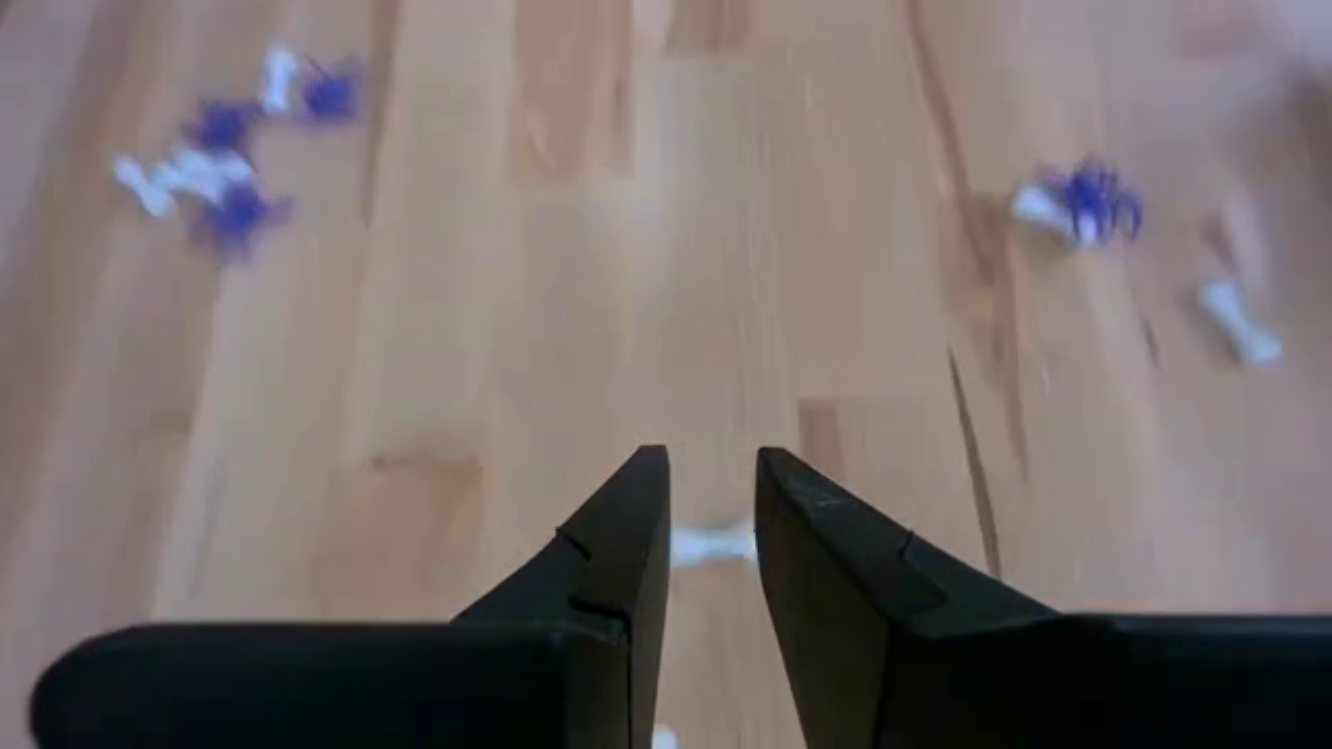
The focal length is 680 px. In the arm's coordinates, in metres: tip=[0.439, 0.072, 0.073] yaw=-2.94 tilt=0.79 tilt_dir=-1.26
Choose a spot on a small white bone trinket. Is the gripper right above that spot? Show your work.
Small white bone trinket: at (714, 546)
Going straight down, the gripper lands at: (734, 556)
Error right in the picture ≈ -0.005 m
Error up in the picture ≈ 0.002 m
Picture right, in the arm's axes = (cos(yaw), sin(yaw)) = (cos(-2.94), sin(-2.94)) = (-0.980, -0.200)
Picture up, in the arm's axes = (-sin(yaw), cos(yaw)) = (0.200, -0.980)
Move = error right × picture right + error up × picture up = -0.005 × (-0.980, -0.200) + 0.002 × (0.200, -0.980) = (0.005, -0.001) m
Goal = tip + move = (0.439, 0.072) + (0.005, -0.001) = (0.444, 0.071) m
Length of the move = √(0.005² + (-0.001)²) = 0.005 m
Lined up (within 0.02 m)? 0.005 < 0.02, so yes
